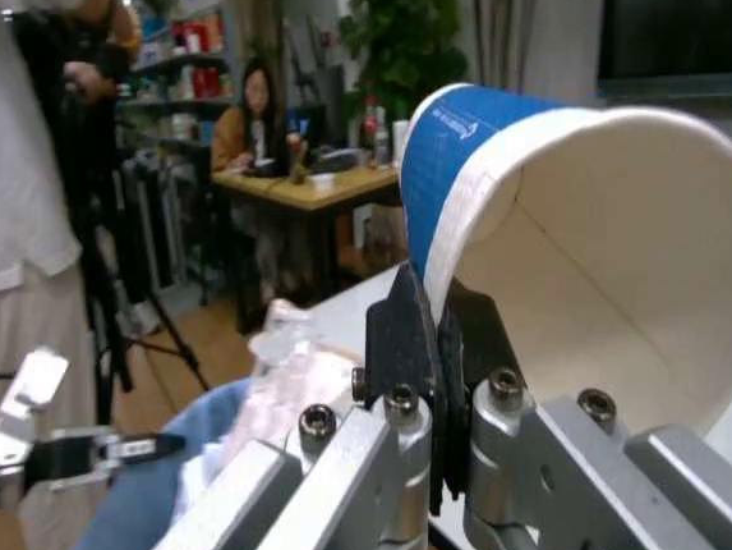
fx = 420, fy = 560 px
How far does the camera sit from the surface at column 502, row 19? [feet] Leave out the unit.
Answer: 8.0
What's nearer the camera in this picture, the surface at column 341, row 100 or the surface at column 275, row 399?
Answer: surface at column 275, row 399
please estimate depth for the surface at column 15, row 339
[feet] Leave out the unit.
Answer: 2.9
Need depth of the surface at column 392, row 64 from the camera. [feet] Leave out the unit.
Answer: 8.9
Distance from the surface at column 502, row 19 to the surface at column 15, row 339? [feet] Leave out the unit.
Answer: 8.3
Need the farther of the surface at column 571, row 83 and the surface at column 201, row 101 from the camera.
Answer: surface at column 201, row 101
